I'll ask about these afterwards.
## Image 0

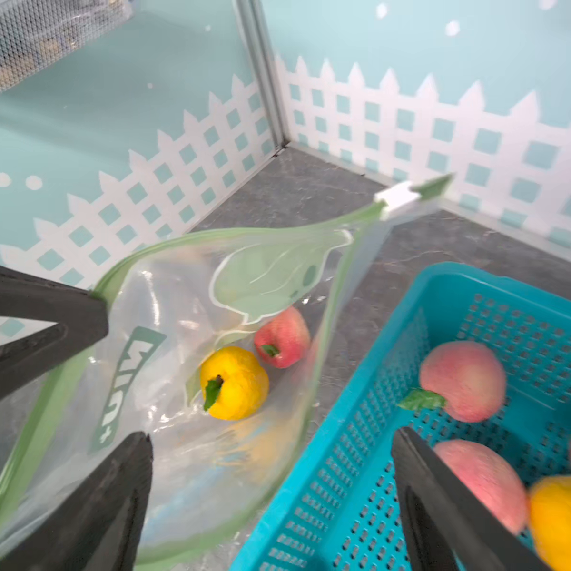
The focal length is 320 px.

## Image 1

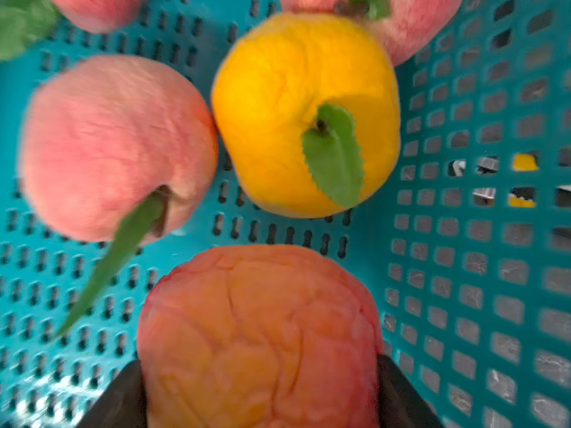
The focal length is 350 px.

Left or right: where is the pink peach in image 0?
Right.
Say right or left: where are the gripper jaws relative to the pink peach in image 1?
Right.
